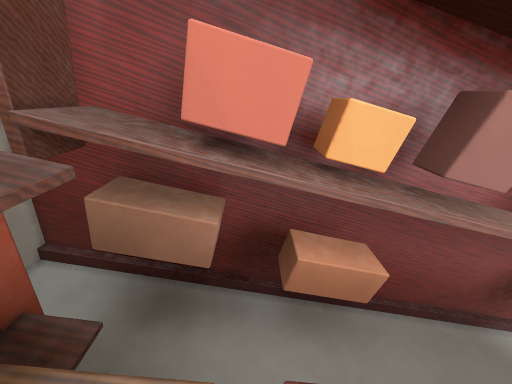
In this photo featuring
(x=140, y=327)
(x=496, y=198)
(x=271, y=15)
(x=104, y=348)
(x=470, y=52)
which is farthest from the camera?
(x=496, y=198)

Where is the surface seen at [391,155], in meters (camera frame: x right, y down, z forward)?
(0.431, -0.116, 0.602)

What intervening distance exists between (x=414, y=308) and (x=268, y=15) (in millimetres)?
2030

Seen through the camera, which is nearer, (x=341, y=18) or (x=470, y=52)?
(x=341, y=18)

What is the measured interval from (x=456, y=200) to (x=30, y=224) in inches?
84.50

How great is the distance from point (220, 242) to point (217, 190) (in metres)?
0.355

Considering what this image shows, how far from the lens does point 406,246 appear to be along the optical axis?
119.3 centimetres

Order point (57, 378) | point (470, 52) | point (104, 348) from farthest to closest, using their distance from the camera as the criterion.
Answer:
1. point (104, 348)
2. point (470, 52)
3. point (57, 378)

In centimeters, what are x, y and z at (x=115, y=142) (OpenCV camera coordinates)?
(-37.3, -13.1, 50.2)

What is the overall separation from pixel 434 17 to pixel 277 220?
3.403 ft

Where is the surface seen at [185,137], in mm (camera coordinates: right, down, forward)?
(-241, -186, 646)

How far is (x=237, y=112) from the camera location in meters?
0.501

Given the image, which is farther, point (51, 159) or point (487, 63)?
point (51, 159)

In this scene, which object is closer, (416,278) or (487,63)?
(487,63)

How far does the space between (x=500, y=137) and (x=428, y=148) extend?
0.158 metres

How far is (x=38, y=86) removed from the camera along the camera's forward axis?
547mm

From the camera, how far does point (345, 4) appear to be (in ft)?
2.197

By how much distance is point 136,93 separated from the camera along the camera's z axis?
30.92 inches

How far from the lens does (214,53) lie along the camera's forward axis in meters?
0.443

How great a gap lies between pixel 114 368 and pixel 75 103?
42.76 inches

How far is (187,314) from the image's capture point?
1073mm

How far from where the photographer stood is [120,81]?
2.510ft

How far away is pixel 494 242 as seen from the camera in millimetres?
1189
